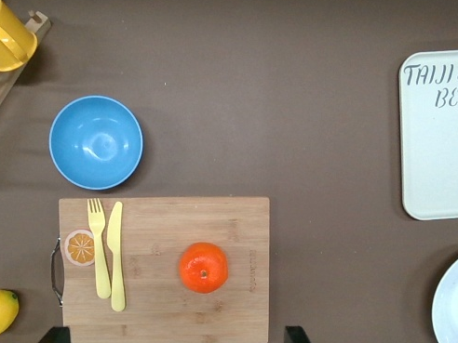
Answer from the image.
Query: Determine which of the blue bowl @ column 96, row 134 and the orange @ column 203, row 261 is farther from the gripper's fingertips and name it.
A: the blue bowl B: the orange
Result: A
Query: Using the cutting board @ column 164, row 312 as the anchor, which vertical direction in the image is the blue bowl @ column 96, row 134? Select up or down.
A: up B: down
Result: A
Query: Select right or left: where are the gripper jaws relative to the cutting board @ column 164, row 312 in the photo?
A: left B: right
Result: B
